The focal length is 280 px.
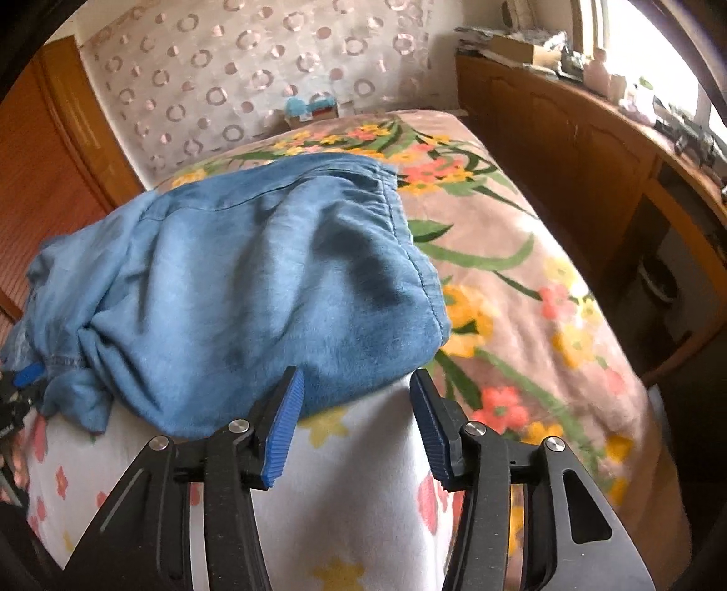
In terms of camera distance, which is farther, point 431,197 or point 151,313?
point 431,197

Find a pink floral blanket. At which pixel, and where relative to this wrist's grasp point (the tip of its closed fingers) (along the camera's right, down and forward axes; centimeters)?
(536,255), offset (35.9, -12.8, 34.0)

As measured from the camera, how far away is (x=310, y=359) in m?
0.14

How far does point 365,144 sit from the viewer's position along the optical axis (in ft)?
2.87

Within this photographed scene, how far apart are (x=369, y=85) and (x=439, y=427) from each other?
193.1cm

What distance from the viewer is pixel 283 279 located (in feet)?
0.56

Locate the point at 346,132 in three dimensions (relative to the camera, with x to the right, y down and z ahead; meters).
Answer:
(-0.038, -0.671, 0.970)

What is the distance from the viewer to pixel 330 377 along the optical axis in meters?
0.13

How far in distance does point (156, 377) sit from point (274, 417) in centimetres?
10.6

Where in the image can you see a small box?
[315, 115]

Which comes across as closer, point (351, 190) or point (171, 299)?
point (171, 299)

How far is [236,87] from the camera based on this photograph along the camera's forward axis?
4.196 feet

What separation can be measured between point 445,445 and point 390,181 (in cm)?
21.4

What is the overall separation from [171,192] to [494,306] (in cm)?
49.3

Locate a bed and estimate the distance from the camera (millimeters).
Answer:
(523, 291), 430 millimeters

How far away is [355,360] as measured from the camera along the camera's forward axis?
13.9 centimetres

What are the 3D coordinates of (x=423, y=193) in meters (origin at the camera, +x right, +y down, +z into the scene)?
(0.165, -0.261, 0.634)

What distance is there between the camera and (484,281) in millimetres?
456

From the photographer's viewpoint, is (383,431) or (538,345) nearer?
(383,431)

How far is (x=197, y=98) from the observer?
1.26m
